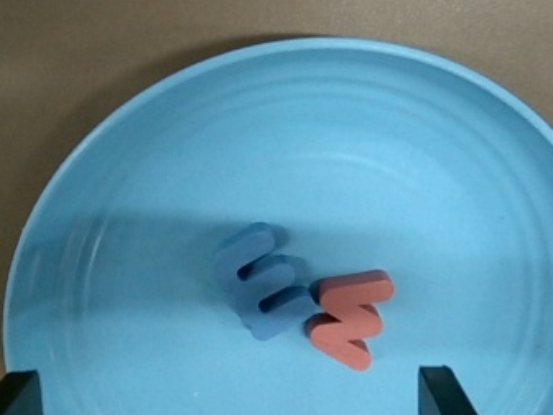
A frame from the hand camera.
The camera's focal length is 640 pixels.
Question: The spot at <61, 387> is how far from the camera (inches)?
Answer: 8.5 in

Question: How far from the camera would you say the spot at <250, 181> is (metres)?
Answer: 0.207 m

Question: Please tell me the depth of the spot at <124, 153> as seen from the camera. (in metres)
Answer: 0.191 m

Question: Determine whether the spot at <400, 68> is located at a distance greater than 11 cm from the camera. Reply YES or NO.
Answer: YES

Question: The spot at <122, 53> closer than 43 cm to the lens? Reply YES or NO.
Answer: YES

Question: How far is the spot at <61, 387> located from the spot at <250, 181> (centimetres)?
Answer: 9.3 cm

